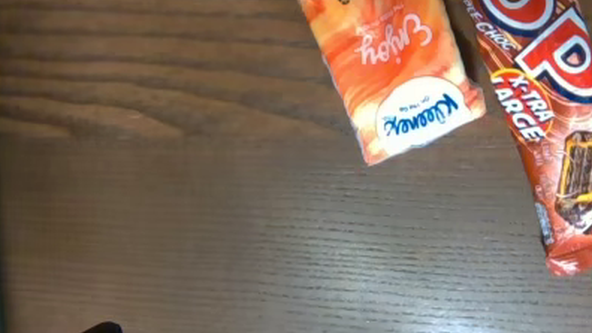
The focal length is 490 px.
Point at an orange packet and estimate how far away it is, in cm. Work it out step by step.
Position in the image: (375, 14)
Opposite edges: (331, 76), (449, 27)
Apparent span = √((449 - 331)² + (76 - 27)²) = 128 px
Actual span ≈ 4.8 cm
Depth = focal length · actual span / apparent span = 490 · 4.8 / 128 = 18.4 cm
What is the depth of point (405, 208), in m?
0.225
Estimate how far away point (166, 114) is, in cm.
23.1
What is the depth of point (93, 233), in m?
0.250
